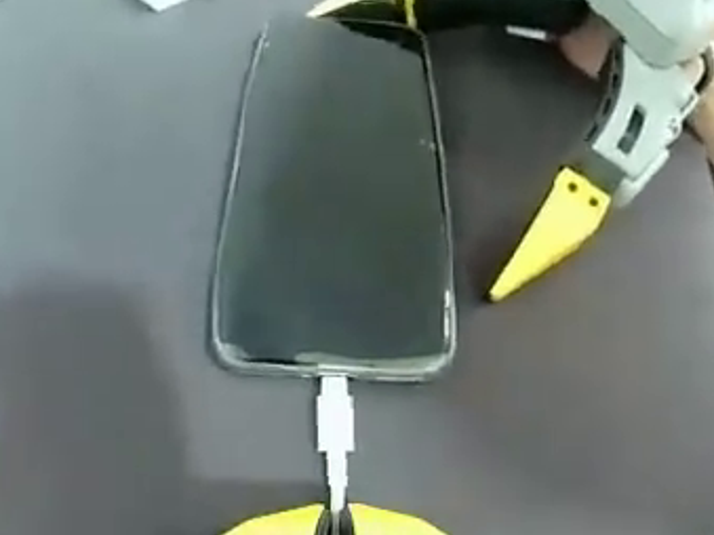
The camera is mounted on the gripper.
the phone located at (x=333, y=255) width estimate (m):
0.079
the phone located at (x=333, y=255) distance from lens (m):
0.150
